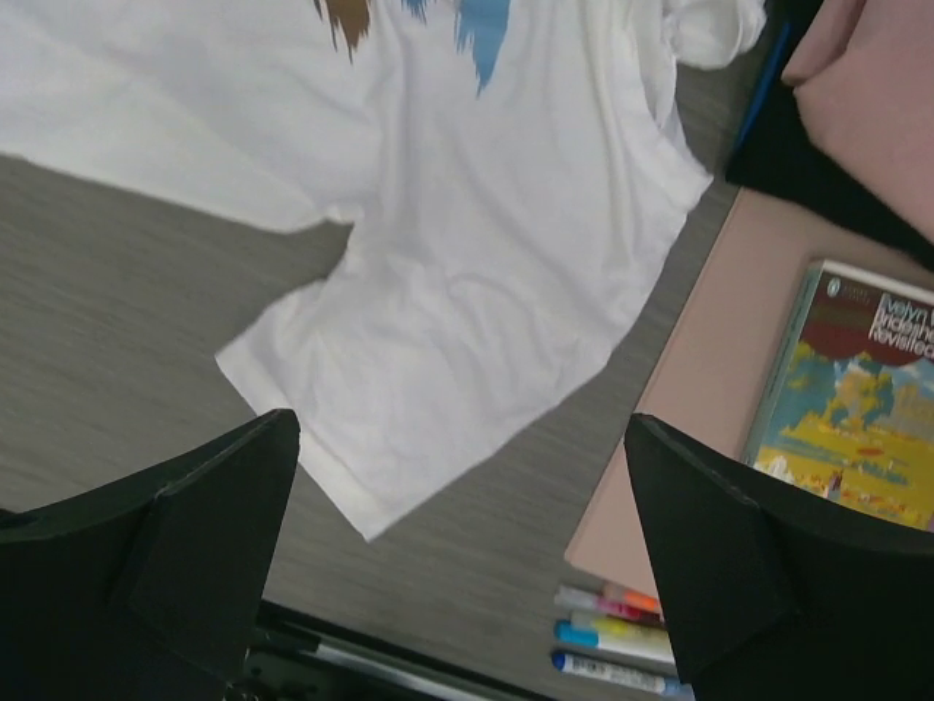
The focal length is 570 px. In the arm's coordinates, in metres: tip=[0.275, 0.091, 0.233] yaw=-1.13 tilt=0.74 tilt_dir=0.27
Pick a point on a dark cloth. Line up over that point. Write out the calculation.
Dark cloth: pixel (777, 161)
Where the gripper would land: (412, 329)
Offset right in the picture ≈ 0.223 m
Offset up in the picture ≈ 0.106 m
Picture right, in the arm's axes = (cos(yaw), sin(yaw)) = (cos(-1.13), sin(-1.13)) = (0.427, -0.904)
Picture up, in the arm's axes = (-sin(yaw), cos(yaw)) = (0.904, 0.427)
Move = offset right * picture right + offset up * picture up = 0.223 * (0.427, -0.904) + 0.106 * (0.904, 0.427) = (0.191, -0.156) m
Target = tip + move = (0.275, 0.091) + (0.191, -0.156) = (0.466, -0.065) m
Length of the move = sqrt(0.191^2 + (-0.156)^2) = 0.247 m
Already lined up (within 0.02 m)? 0.247 >= 0.02, so no
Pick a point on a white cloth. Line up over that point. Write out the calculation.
White cloth: pixel (520, 205)
Where the gripper would land: (412, 329)
Offset right in the picture ≈ 0.068 m
Offset up in the picture ≈ 0.078 m
Picture right, in the arm's axes = (cos(yaw), sin(yaw)) = (cos(-1.13), sin(-1.13)) = (0.427, -0.904)
Picture up, in the arm's axes = (-sin(yaw), cos(yaw)) = (0.904, 0.427)
Move = offset right * picture right + offset up * picture up = 0.068 * (0.427, -0.904) + 0.078 * (0.904, 0.427) = (0.100, -0.028) m
Target = tip + move = (0.275, 0.091) + (0.100, -0.028) = (0.375, 0.063) m
Length of the move = sqrt(0.100^2 + (-0.028)^2) = 0.104 m
Already lined up (within 0.02 m)? 0.104 >= 0.02, so no
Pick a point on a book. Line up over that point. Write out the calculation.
Book: pixel (844, 416)
Where the gripper would land: (412, 329)
Offset right in the picture ≈ 0.288 m
Offset up in the picture ≈ -0.058 m
Picture right, in the arm's axes = (cos(yaw), sin(yaw)) = (cos(-1.13), sin(-1.13)) = (0.427, -0.904)
Picture up, in the arm's axes = (-sin(yaw), cos(yaw)) = (0.904, 0.427)
Move = offset right * picture right + offset up * picture up = 0.288 * (0.427, -0.904) + (-0.058) * (0.904, 0.427) = (0.071, -0.285) m
Target = tip + move = (0.275, 0.091) + (0.071, -0.285) = (0.346, -0.194) m
Length of the move = sqrt(0.071^2 + (-0.285)^2) = 0.294 m
Already lined up (within 0.02 m)? 0.294 >= 0.02, so no
